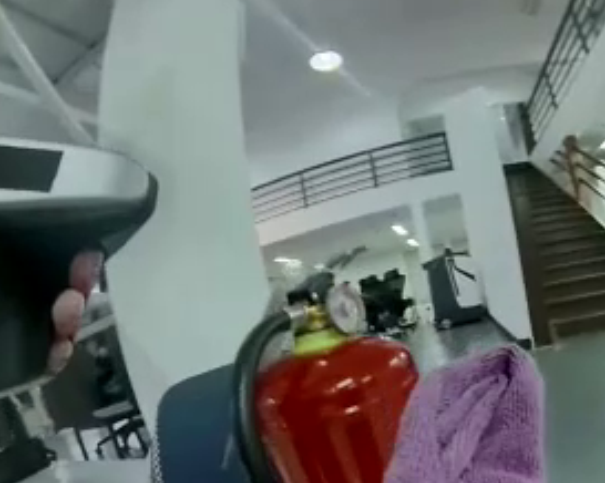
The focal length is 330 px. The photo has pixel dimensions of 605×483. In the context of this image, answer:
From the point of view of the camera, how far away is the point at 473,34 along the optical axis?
5.445 metres

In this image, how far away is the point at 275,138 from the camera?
723.8 cm

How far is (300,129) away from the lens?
7082 mm

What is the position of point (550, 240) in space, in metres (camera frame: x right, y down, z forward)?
(2.486, -0.152, 2.872)

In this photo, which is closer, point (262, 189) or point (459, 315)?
point (459, 315)

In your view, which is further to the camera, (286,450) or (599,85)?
(599,85)

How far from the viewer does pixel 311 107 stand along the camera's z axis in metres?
7.056

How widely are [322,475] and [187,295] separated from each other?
51.0 centimetres

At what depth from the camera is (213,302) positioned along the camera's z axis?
0.669 m

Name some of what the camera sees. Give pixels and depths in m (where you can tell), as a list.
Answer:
- cloth (470, 481)
- extinguisher (329, 424): 0.176 m

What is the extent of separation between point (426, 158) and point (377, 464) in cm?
660.4

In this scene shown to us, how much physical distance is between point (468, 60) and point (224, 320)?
7.016 metres

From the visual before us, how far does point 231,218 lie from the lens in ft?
2.504

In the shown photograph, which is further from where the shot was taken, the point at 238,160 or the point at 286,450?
the point at 238,160

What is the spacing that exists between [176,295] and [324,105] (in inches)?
273.36

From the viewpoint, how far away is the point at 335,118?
6.871 metres

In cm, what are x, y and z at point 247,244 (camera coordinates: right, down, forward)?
(-11.8, 0.6, 78.0)

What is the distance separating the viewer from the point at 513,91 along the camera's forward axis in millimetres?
5853
